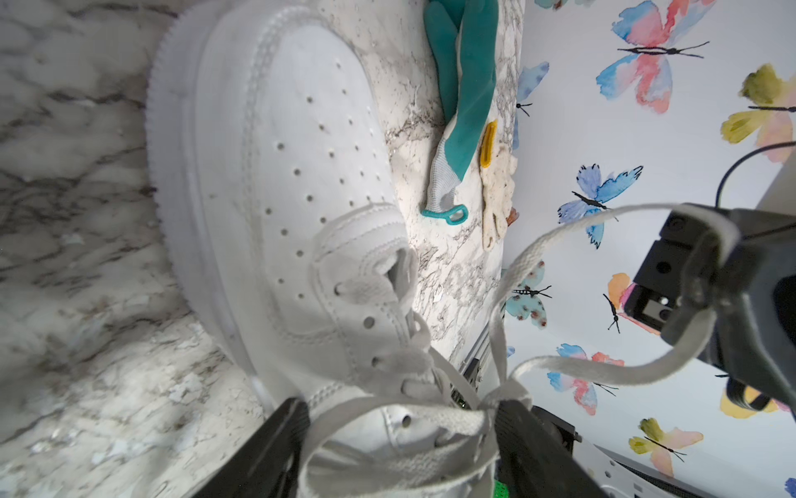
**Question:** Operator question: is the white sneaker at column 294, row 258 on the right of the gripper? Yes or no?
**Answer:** no

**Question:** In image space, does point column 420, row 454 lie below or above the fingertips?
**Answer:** below

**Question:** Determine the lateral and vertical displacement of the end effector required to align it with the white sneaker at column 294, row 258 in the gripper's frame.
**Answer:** 3.2 cm left; 4.9 cm up

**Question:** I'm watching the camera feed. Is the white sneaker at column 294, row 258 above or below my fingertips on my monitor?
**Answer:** above

